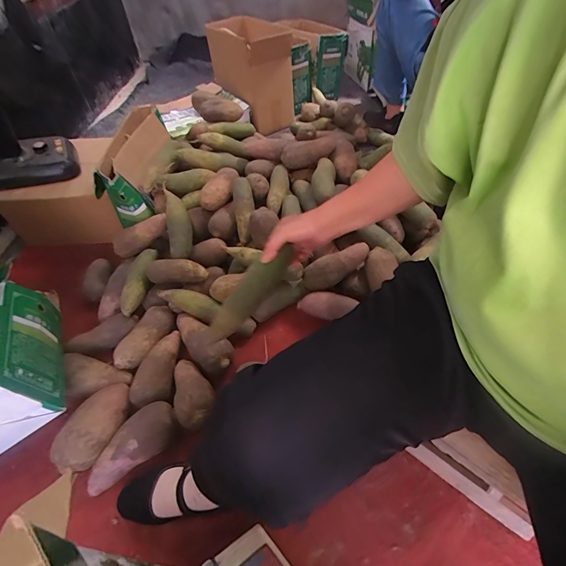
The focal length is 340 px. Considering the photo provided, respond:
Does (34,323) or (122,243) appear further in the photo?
(122,243)

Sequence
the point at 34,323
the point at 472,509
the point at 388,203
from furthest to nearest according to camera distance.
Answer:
the point at 34,323 → the point at 472,509 → the point at 388,203

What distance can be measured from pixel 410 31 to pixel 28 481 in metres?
1.49

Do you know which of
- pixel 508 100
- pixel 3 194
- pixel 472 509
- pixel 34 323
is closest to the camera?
pixel 508 100

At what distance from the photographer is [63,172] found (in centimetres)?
101.4

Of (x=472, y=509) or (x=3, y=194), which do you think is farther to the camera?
(x=3, y=194)

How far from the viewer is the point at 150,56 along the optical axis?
6.909ft

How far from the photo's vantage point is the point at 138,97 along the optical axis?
6.486 ft

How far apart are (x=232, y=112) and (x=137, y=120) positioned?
15.63 inches

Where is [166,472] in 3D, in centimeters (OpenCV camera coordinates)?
(-19.5, 31.8, 57.9)

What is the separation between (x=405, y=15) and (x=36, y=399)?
136.2cm

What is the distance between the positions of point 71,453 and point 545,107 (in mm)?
744

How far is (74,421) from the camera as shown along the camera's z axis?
1.989 feet

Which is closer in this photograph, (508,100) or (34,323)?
(508,100)

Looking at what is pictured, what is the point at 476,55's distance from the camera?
21.8 centimetres

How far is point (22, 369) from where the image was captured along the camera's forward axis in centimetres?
58.1

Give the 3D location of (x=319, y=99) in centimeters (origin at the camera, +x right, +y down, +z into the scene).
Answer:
(17.0, -85.0, 159.7)

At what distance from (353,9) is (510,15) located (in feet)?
6.19

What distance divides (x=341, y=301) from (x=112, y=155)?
2.430 feet

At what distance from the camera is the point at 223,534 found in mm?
531

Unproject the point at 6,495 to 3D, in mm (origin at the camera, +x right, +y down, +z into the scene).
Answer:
(-513, 393, 641)

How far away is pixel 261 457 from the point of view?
0.25 meters

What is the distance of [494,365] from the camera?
290 millimetres
